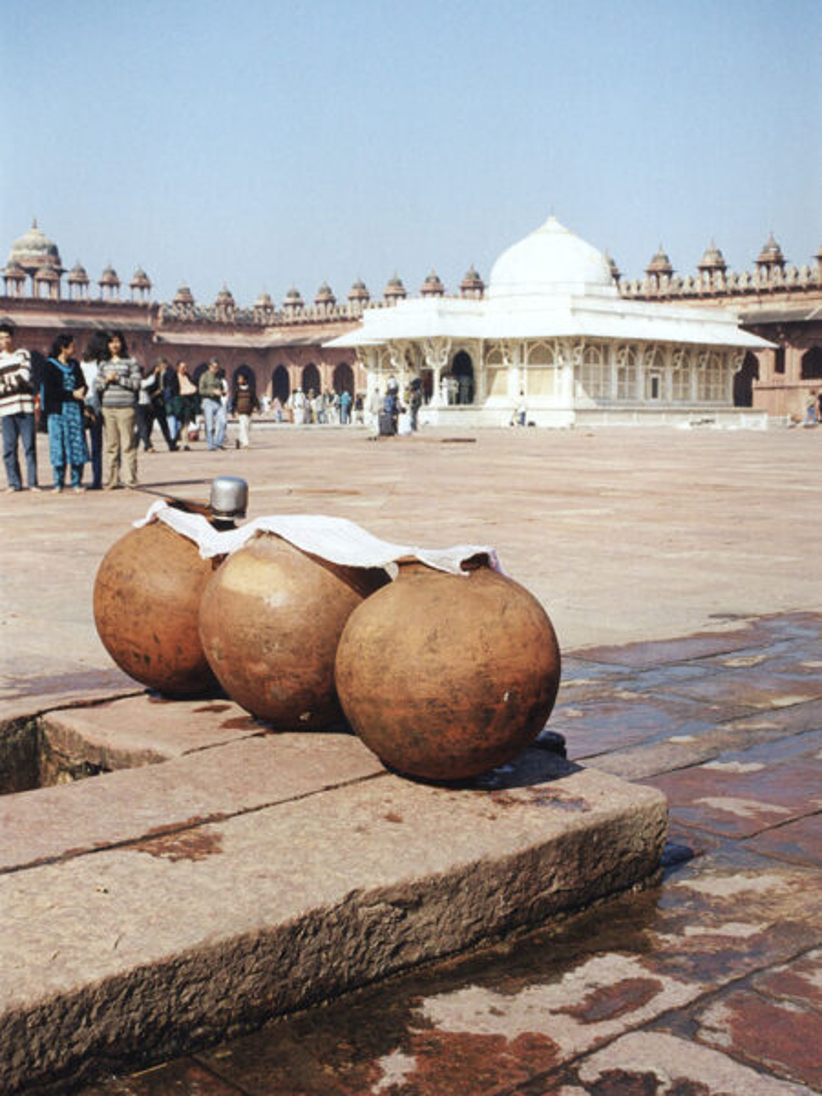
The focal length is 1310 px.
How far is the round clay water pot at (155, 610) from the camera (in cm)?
269.1
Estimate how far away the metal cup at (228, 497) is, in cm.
282.0
